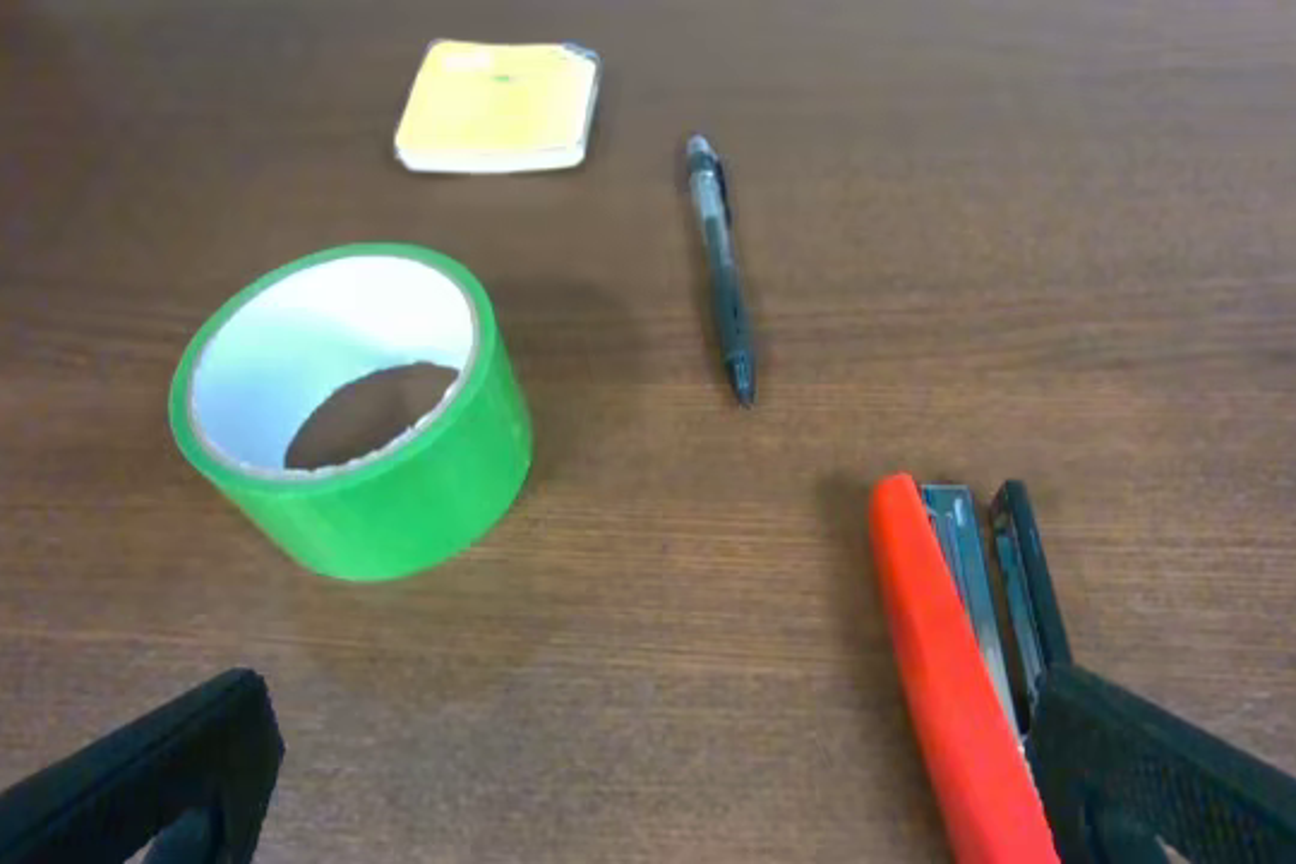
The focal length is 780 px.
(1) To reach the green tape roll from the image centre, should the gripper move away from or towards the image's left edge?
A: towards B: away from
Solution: A
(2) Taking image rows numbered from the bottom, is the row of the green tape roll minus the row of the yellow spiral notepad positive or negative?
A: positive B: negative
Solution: B
